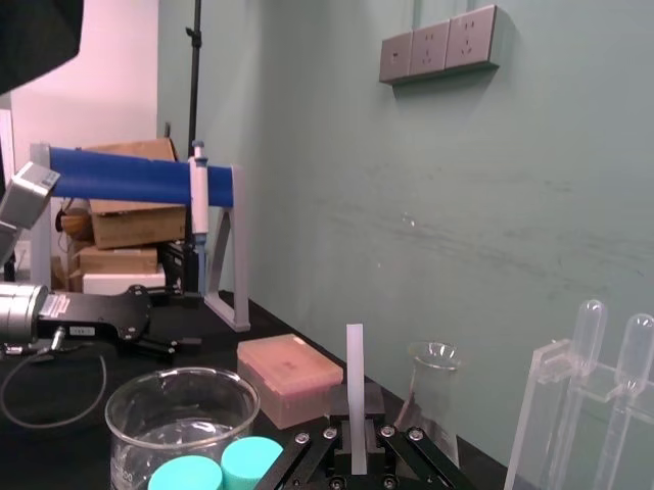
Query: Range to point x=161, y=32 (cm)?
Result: 230.7 centimeters
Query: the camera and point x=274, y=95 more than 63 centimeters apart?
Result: Yes
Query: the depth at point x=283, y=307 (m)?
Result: 1.295 meters
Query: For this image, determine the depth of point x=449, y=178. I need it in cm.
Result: 77.0 centimeters
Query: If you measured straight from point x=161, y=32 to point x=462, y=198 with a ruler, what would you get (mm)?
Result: 2302 millimeters
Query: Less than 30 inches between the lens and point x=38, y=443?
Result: Yes
